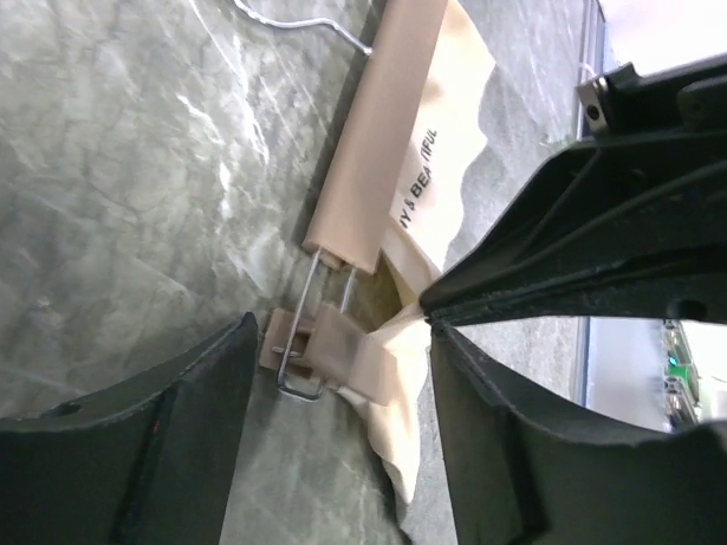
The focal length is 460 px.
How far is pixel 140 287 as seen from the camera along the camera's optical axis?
0.128 m

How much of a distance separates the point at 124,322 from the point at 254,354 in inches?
1.56

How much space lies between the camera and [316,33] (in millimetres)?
194

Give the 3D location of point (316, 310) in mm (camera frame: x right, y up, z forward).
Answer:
(-18, -15, 179)

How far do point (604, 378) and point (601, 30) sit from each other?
0.488m

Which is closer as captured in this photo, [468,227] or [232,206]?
[232,206]

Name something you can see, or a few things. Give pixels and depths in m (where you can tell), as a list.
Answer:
- light wooden straight-bar hanger (381, 130)
- grey marbled counter (127, 166): 0.129 m
- pale beige fabric underwear (452, 166): 0.272 m

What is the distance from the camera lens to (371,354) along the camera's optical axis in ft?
0.560

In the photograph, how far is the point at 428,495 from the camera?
22.3cm

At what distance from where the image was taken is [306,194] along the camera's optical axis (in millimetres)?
181

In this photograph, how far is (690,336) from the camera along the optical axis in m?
0.985

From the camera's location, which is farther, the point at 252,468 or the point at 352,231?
the point at 352,231

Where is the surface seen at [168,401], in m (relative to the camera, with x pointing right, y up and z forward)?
(-0.036, -0.024, 0.084)

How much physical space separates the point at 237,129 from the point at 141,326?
74 millimetres

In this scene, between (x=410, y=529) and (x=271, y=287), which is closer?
(x=271, y=287)

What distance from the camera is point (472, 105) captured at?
0.302 m

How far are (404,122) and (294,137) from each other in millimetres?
57

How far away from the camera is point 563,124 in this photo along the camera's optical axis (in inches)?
18.19
